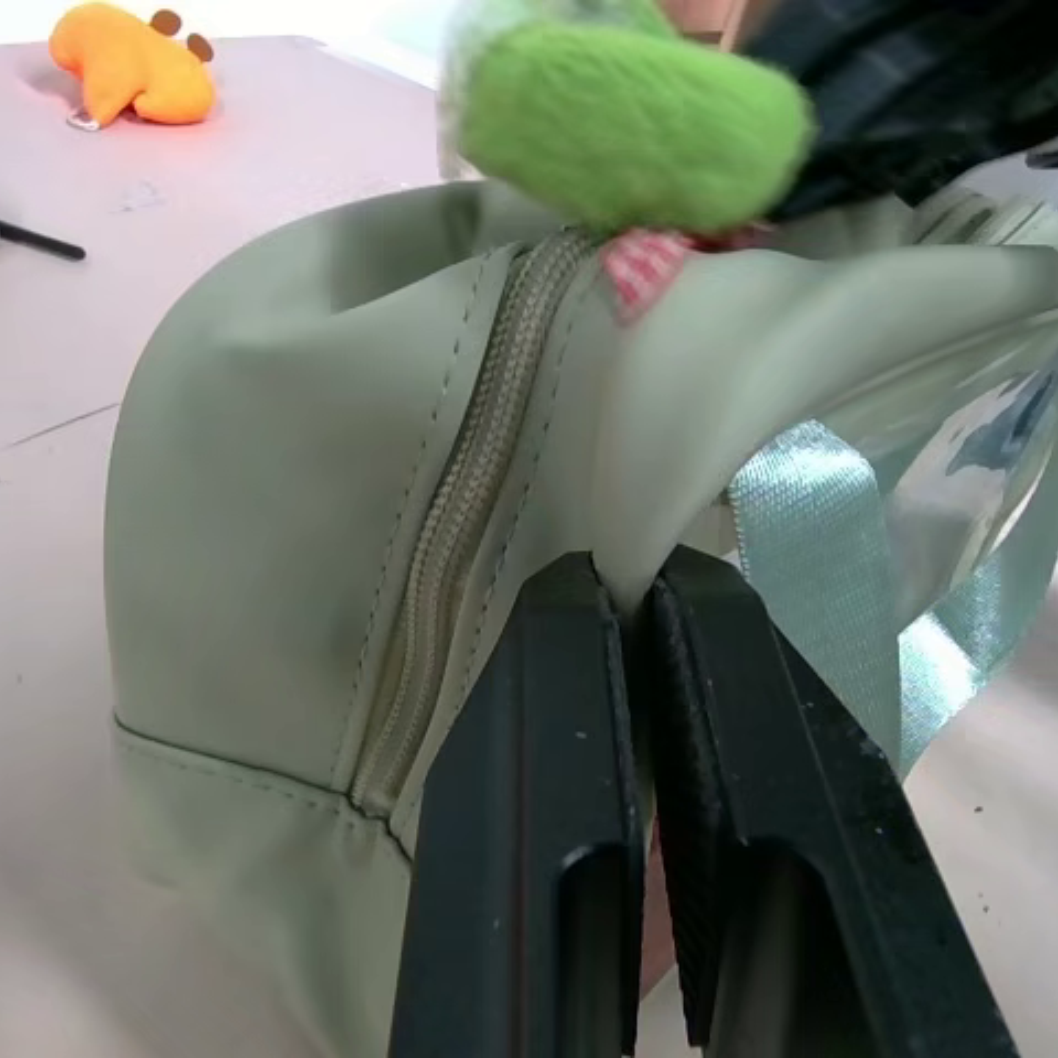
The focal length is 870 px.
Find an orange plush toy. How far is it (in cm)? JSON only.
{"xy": [133, 65], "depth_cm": 49.6}
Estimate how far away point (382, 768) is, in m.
0.127
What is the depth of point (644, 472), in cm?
9.3
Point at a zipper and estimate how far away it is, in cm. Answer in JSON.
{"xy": [545, 270], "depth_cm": 10.4}
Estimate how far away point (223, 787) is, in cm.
14.7
